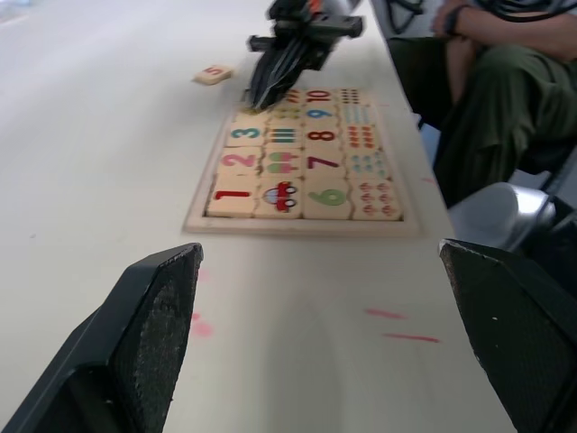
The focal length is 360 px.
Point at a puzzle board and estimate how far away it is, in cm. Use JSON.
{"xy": [305, 166], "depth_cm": 24.6}
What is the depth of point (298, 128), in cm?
28.5
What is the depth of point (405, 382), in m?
0.140
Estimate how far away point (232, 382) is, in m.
0.140
